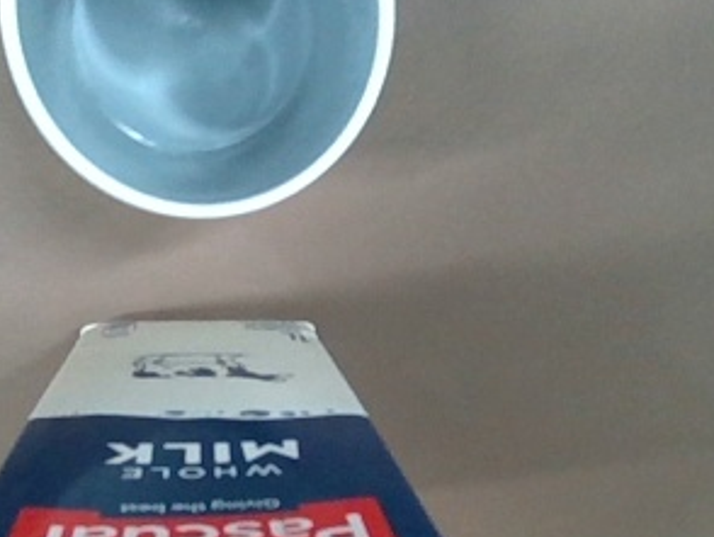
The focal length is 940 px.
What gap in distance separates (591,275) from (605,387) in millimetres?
42

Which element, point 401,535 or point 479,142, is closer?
point 401,535

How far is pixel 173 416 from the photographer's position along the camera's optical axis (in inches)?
7.80

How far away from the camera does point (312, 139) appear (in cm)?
23.1

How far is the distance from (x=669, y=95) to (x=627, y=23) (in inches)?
1.09

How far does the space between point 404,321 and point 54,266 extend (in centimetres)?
11.8

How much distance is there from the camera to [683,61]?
321 mm

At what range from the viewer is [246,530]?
0.142 metres

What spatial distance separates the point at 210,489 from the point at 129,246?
6.26 inches

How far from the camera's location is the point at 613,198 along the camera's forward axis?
1.072 ft

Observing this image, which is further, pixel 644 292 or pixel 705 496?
pixel 705 496

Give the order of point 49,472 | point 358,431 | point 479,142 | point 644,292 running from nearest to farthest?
point 49,472 < point 358,431 < point 479,142 < point 644,292

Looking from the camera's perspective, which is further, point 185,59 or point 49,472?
point 185,59

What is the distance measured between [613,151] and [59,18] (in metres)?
0.179

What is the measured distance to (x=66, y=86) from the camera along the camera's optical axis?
25.3cm

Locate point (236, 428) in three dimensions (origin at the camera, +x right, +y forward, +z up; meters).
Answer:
(-0.025, 0.191, -0.033)

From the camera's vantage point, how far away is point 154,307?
12.10 inches

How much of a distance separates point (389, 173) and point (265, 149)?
2.33 inches

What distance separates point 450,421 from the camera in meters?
0.335

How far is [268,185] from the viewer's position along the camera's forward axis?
0.219 metres

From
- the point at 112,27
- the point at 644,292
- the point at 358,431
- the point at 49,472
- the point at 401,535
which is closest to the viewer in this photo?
the point at 401,535

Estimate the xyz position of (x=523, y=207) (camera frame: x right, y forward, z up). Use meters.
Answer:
(0.054, 0.322, 0.019)

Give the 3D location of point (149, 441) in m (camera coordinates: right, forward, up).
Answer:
(-0.041, 0.181, -0.034)
